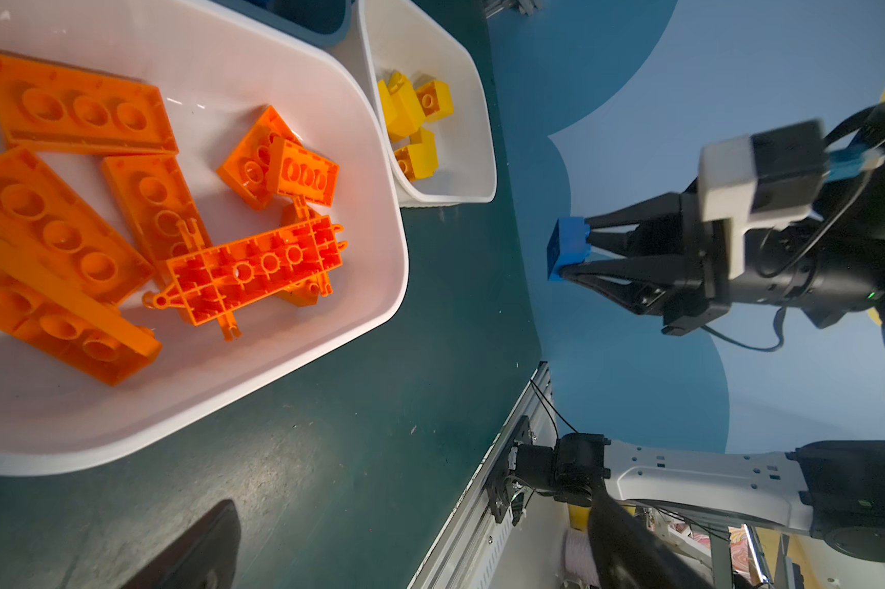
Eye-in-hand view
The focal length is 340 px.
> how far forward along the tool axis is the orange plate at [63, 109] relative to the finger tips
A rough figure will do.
About 11 centimetres along the axis.
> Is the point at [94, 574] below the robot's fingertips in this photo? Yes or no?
Yes.
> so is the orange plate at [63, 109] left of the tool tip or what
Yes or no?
yes
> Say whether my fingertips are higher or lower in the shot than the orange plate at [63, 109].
The fingertips are lower in the shot.
